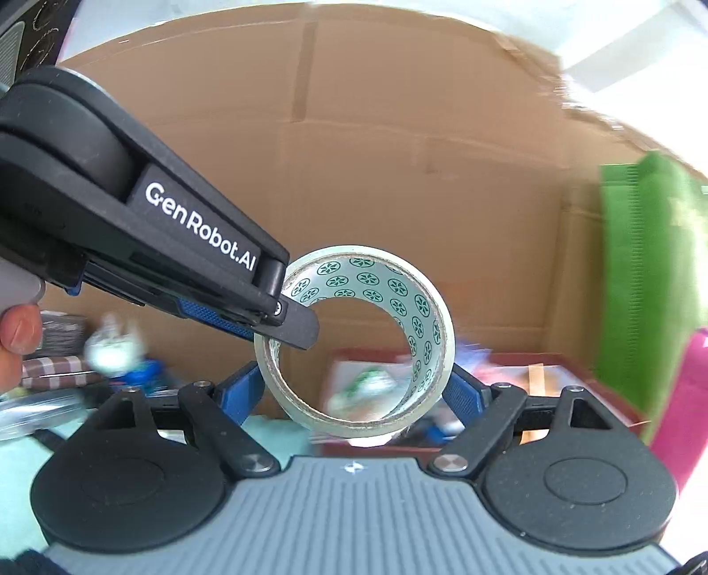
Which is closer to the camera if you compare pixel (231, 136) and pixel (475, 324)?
pixel (231, 136)

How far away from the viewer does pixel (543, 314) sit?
about 364 mm

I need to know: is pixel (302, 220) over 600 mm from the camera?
no

